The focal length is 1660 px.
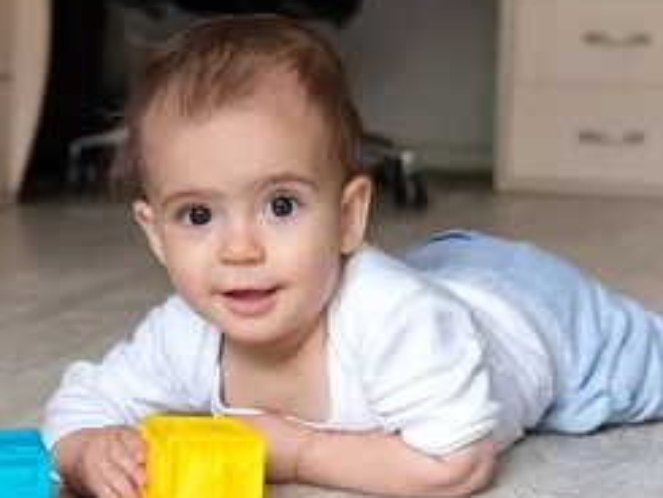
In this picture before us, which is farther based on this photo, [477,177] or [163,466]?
[477,177]

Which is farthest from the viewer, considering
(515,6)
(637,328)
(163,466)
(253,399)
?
(515,6)

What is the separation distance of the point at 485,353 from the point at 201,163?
0.98 feet

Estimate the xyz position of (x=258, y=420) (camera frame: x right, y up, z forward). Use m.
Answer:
(-0.05, -0.11, 1.08)

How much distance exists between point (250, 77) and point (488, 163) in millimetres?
2938

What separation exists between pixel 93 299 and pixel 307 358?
802mm

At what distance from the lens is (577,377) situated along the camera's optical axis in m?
1.27

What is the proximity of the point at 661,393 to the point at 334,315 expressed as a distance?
0.38m

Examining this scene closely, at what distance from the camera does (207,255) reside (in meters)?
0.99

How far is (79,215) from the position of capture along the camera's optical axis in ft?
8.84

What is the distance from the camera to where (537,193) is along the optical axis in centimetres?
338

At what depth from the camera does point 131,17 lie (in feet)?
12.6

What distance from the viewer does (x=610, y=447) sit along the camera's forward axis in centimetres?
124

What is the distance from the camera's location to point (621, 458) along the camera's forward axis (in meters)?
1.21

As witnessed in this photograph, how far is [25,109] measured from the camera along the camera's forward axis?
275cm

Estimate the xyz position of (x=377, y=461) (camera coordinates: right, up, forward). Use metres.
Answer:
(0.03, -0.13, 1.05)

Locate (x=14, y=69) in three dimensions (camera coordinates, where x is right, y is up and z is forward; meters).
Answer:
(-0.53, 0.30, 2.74)

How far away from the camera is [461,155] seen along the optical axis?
12.7ft

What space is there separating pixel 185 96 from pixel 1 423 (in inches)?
14.9

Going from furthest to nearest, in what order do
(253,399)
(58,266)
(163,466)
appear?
(58,266), (253,399), (163,466)

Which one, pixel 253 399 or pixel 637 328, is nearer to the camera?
pixel 253 399

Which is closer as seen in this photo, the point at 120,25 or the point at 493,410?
the point at 493,410

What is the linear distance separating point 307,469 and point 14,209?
1749 mm
